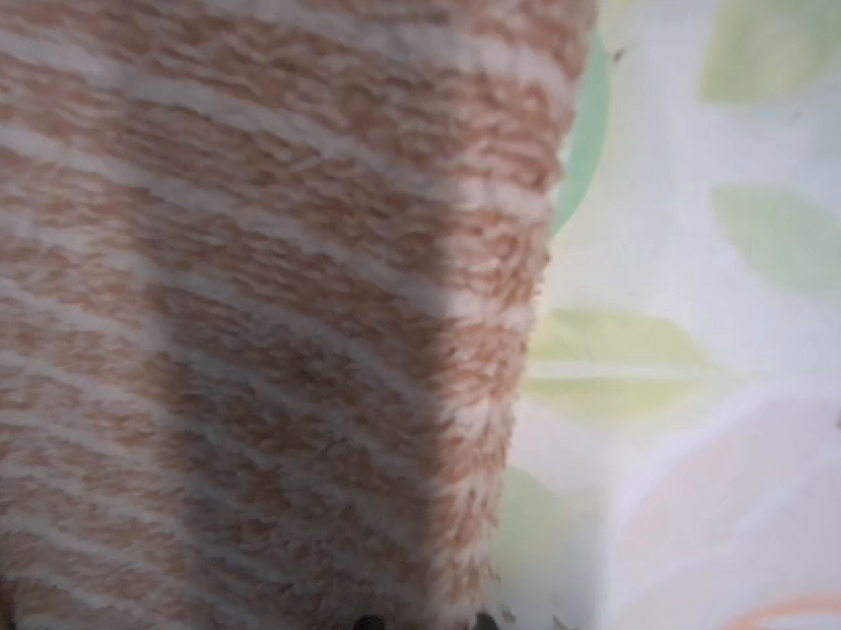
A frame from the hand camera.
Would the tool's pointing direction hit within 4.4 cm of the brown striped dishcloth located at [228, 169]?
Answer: no
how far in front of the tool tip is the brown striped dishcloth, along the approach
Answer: about 1.2 cm
